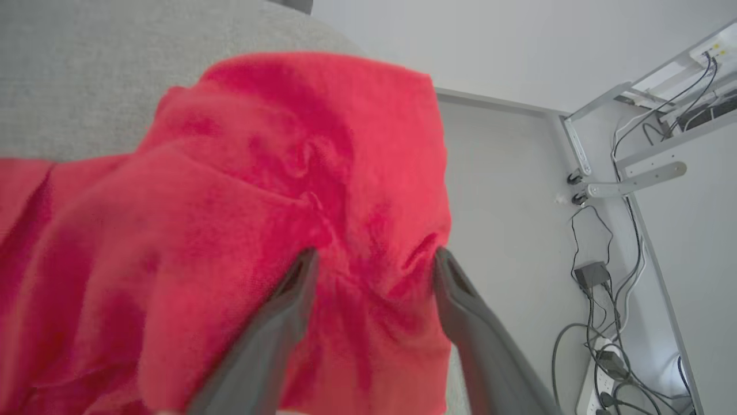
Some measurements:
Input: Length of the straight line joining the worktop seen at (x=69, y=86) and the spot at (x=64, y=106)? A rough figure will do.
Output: 17 millimeters.
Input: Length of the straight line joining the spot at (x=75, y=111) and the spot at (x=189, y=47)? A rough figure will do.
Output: 96 millimeters.
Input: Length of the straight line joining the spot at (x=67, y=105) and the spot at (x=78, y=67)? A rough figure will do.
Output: 34 millimeters.
